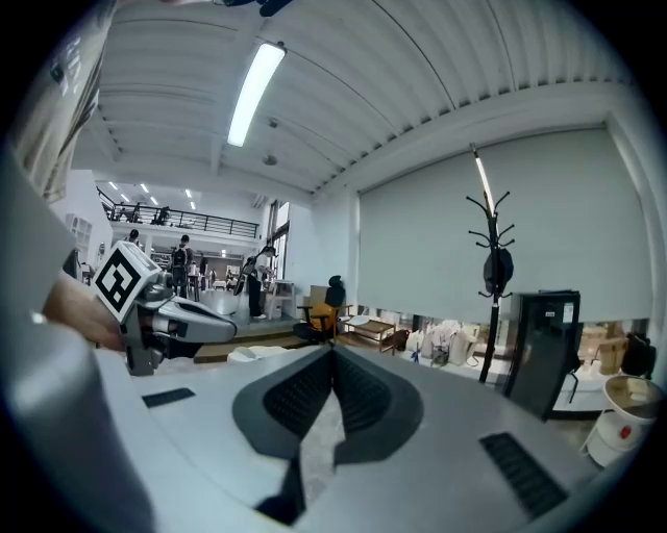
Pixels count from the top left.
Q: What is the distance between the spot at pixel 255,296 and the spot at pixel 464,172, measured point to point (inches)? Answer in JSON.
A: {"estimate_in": 152.3}
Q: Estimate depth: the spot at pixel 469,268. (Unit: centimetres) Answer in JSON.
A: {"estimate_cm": 128.5}
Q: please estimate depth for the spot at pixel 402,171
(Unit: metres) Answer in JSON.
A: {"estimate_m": 1.922}
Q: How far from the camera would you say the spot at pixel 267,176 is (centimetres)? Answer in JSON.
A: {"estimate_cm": 262.6}
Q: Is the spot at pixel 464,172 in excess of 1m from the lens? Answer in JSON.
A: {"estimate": true}
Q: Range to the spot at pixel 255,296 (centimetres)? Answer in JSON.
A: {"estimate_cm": 298.4}
